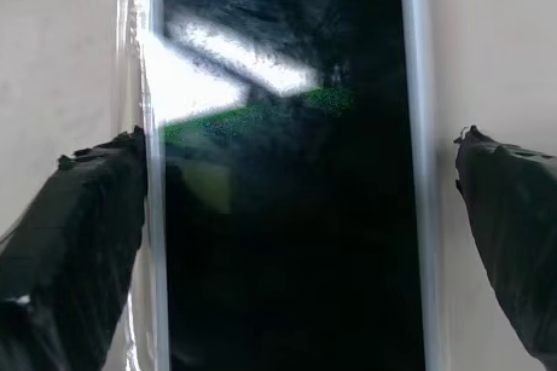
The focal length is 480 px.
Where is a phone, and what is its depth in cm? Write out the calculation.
Location: (288, 116)
Edges: (151, 162), (431, 149)
Apparent span = sqrt((431 - 151)^2 + (162 - 149)^2) = 280 px
Physical span ≈ 5.6 cm
Distance = focal length * physical span / apparent span = 480 * 5.6 / 280 = 9.6 cm
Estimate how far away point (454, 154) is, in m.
0.105
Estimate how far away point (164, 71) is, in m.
0.095
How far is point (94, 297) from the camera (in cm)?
6.8
